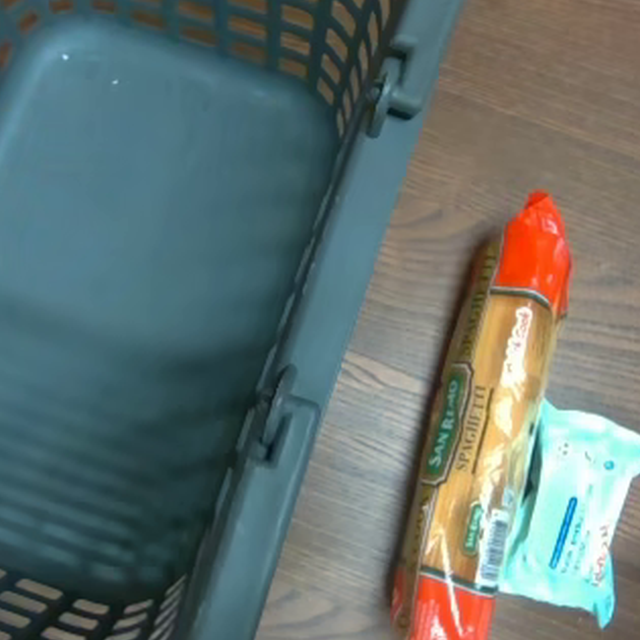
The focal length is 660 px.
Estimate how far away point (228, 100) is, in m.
0.457
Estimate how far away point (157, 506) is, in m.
0.415
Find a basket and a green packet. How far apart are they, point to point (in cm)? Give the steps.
Basket: pixel (31, 192), depth ~ 44.1 cm
Green packet: pixel (590, 456), depth ~ 42.4 cm
Difference across the image ~ 40.7 cm
Depth difference = 44.1 - 42.4 = 1.7 cm
Straight-line distance = sqrt(difference across the image**2 + depth difference**2) = sqrt(40.7**2 + 1.7**2) = 40.7 cm
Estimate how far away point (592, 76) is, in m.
0.500
